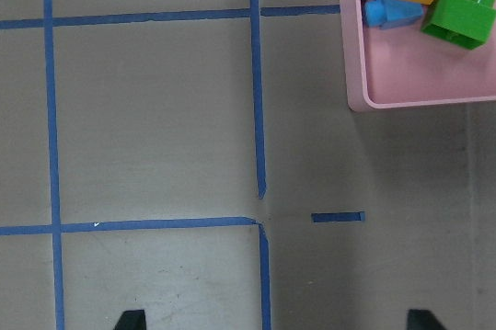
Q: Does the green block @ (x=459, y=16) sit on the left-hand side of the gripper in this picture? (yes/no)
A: no
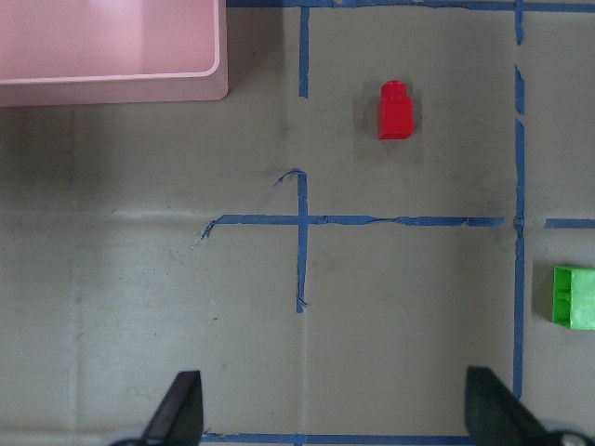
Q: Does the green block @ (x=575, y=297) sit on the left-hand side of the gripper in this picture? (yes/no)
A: no
